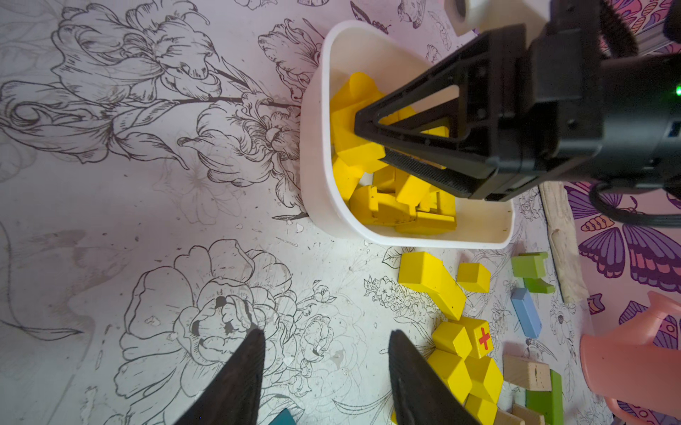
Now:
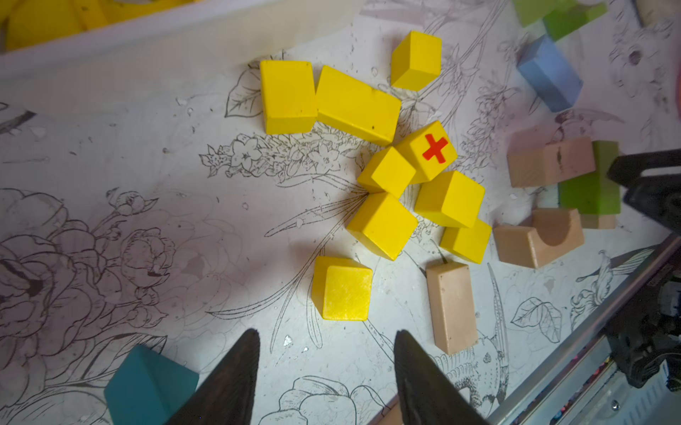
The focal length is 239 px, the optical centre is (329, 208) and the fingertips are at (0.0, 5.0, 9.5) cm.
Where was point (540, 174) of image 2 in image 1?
[525, 379]
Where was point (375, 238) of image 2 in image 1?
[452, 388]
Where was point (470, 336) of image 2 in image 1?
out of view
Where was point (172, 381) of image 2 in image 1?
out of view
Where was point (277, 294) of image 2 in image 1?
[374, 404]
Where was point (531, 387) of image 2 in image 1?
out of view
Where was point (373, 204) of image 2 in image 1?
[449, 360]
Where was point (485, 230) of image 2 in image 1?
[494, 408]
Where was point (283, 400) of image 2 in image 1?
out of view
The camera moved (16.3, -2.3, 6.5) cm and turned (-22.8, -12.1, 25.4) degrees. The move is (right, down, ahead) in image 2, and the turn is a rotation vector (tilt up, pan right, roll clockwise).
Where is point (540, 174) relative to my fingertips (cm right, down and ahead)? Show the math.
Same point in image 1: (525, 379)
Lens distortion: small
Without the rotation = (525, 379) rotated by (22.8, 12.1, -25.4) degrees = (636, 173)
Parallax in x = 636 − 540 = 96 px
Pixels from centre = 636 − 329 = 307 px
Depth = (focal length × move right − pixels from centre × move ahead) ÷ parallax = (239 × 16.3 − 307 × 6.5) ÷ 96 = (3895.7 − 1995.5) ÷ 96 = 1900.2 ÷ 96 = 19.8 cm
Right of the camera ≈ 17.6 cm
Down from the camera ≈ -2.7 cm
From the fingertips = (right, down, depth) − fingertips = (17.6, -2.7, 19.8) − (0.0, 5.0, 9.5) = (17.6, -7.7, 10.3) cm
Would the fingertips close on that exact spot? no
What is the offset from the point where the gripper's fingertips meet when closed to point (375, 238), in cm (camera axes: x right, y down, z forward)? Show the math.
Same point in image 1: (452, 388)
Lens distortion: small
Without the rotation = (452, 388) rotated by (22.8, 12.1, -25.4) degrees = (546, 211)
Parallax in x = 546 − 375 = 171 px
Pixels from centre = 546 − 329 = 217 px
Depth = (focal length × move right − pixels from centre × move ahead) ÷ parallax = (239 × 16.3 − 217 × 6.5) ÷ 171 = (3895.7 − 1410.5) ÷ 171 = 2485.2 ÷ 171 = 14.5 cm
Right of the camera = (x − centre x) × depth ÷ focal length = (375 − 329) × 14.5 ÷ 239 = 2.8 cm
Down from the camera = (y − centre y) × depth ÷ focal length = (238 − 208) × 14.5 ÷ 239 = 1.8 cm
From the fingertips = (right, down, depth) − fingertips = (2.8, 1.8, 14.5) − (0.0, 5.0, 9.5) = (2.8, -3.2, 5.0) cm
Would the fingertips close on that exact spot? no
